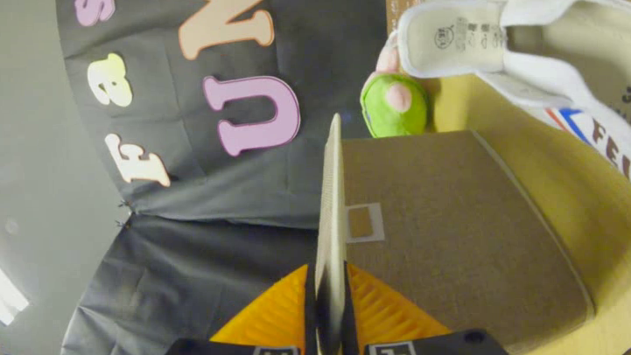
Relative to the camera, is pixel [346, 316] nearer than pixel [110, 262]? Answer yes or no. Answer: Yes
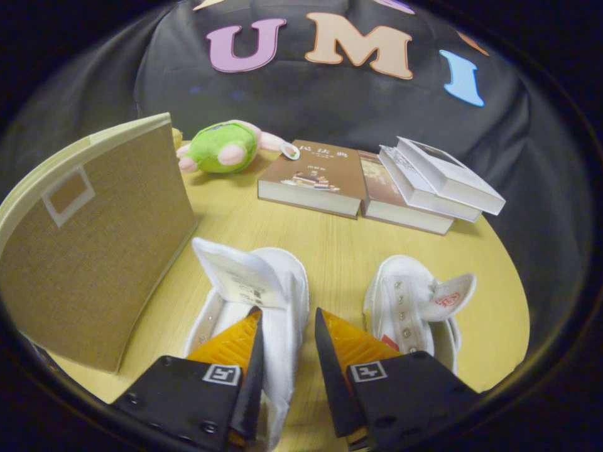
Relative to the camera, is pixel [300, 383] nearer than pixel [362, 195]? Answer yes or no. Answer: Yes
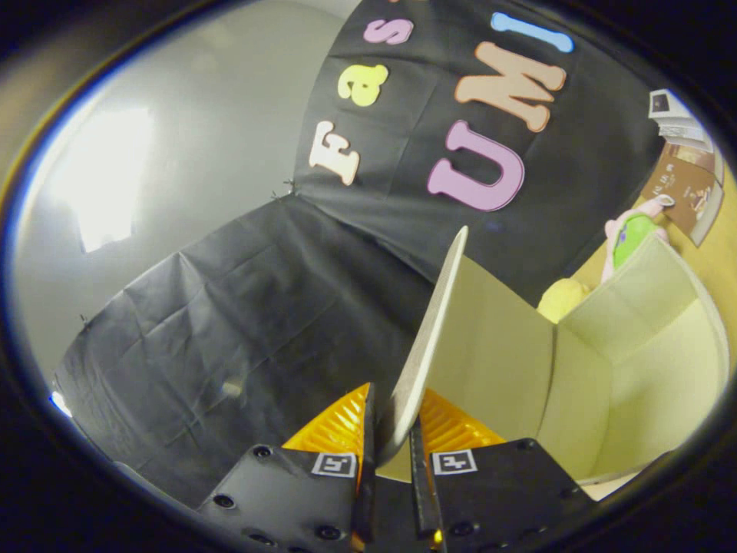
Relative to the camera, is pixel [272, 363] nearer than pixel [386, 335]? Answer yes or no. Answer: Yes
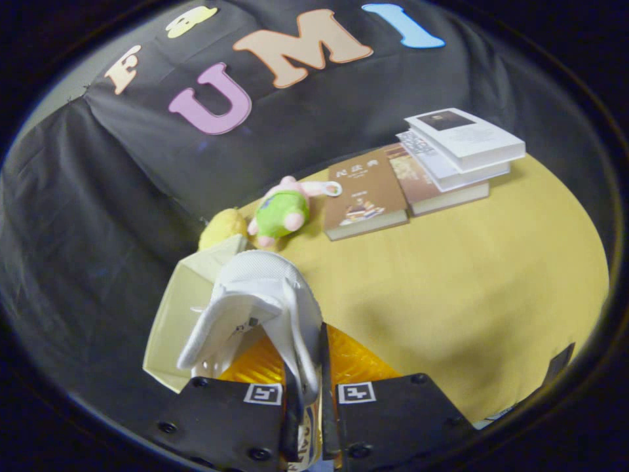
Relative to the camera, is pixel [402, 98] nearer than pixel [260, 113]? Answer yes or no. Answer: Yes
